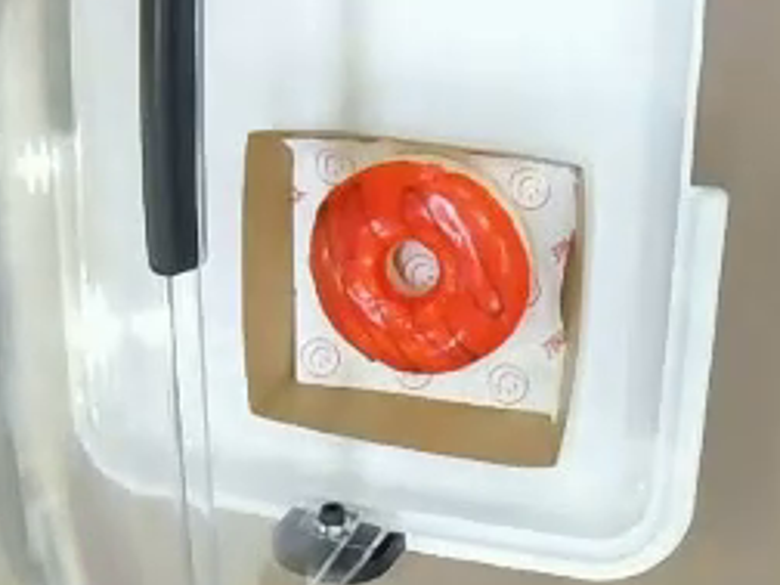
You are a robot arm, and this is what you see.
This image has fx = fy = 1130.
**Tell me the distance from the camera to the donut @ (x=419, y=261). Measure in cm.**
about 45.7 cm

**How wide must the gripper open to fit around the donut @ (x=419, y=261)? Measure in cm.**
about 9.2 cm

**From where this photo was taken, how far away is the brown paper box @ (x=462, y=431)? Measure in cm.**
about 48.3 cm

